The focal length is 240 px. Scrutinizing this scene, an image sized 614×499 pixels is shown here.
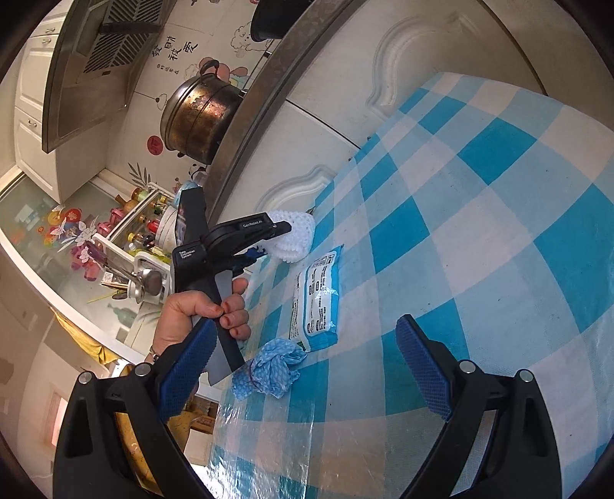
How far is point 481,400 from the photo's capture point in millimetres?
48

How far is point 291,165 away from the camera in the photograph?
40.9cm

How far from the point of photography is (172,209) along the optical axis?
599 millimetres

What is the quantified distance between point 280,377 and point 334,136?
363mm

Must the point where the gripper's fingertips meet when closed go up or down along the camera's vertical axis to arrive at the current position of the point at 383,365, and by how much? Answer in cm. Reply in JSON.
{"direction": "down", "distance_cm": 3.5}

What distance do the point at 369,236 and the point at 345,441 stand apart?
0.18 m

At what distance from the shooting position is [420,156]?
8.12 inches

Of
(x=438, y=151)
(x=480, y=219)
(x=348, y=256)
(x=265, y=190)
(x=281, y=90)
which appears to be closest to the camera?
(x=480, y=219)

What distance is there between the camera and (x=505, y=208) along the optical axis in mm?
102

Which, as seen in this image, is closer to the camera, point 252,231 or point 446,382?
point 446,382

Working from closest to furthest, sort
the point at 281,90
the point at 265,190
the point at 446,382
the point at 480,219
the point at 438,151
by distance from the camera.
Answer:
the point at 446,382
the point at 480,219
the point at 438,151
the point at 281,90
the point at 265,190

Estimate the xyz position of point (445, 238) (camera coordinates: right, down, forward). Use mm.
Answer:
(92, -10, 139)

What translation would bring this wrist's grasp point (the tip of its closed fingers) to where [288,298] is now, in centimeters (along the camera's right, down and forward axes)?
(-2.9, 2.5, 19.4)

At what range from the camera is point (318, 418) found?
0.498 ft

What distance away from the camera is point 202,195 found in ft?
0.86

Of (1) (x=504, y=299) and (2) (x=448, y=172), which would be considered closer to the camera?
(1) (x=504, y=299)

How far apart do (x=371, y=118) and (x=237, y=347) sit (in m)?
0.38

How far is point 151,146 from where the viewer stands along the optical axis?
872mm

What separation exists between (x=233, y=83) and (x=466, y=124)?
87.9cm

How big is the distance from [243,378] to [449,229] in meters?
0.24

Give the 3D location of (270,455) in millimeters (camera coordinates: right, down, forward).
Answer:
(-38, 197, 166)

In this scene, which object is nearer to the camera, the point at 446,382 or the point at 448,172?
the point at 446,382

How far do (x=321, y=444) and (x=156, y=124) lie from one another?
122.0 cm

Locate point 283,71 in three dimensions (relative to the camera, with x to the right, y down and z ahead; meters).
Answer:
(-0.038, -0.272, 0.273)

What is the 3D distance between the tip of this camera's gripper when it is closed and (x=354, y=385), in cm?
6.4

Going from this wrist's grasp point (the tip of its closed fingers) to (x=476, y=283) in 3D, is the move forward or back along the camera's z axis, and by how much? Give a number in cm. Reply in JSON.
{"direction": "back", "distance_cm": 2.5}

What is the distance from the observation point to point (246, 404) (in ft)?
0.87
